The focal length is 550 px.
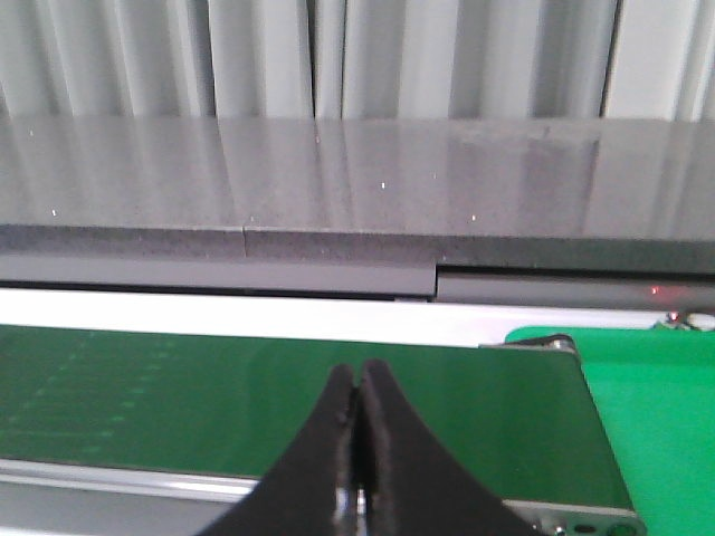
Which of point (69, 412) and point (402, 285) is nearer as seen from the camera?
point (69, 412)

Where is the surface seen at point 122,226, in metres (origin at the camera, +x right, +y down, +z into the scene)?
(-0.266, -0.033, 0.636)

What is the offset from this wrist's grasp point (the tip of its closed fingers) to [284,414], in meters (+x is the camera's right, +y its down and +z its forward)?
(-0.052, 0.081, 0.273)

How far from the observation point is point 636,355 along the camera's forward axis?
530mm

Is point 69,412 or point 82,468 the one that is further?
point 69,412

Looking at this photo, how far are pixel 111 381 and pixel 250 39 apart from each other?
982mm

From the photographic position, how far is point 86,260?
67.7cm

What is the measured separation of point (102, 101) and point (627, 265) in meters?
1.209

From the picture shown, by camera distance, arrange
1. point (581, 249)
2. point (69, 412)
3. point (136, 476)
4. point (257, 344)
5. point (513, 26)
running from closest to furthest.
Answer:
point (136, 476), point (69, 412), point (257, 344), point (581, 249), point (513, 26)

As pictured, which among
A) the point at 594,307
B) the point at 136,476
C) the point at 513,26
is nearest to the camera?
the point at 136,476

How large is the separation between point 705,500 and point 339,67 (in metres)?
1.050

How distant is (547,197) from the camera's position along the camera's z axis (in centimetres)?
69.8

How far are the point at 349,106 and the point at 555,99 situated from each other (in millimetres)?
454

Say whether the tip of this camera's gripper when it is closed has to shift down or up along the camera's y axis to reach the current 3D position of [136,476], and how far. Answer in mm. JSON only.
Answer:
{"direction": "down", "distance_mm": 107}

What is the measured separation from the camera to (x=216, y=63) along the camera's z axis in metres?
1.229

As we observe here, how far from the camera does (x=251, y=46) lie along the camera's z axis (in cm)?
122.6

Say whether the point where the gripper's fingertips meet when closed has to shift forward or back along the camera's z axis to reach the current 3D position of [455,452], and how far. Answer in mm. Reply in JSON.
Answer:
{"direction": "forward", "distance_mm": 237}

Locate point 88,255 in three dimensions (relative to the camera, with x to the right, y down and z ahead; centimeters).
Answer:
(-31.9, 0.0, 66.6)

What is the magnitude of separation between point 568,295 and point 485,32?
0.769 m

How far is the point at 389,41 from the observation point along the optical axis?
1.204 m

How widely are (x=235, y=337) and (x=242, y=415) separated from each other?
9.7 cm

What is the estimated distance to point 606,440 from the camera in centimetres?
36.0

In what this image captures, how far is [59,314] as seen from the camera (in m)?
0.636

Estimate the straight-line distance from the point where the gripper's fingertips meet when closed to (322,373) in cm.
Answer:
31.9

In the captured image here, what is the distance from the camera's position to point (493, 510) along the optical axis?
0.065m

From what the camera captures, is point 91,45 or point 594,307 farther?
point 91,45

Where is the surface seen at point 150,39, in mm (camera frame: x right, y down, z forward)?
(-456, -483, 1243)
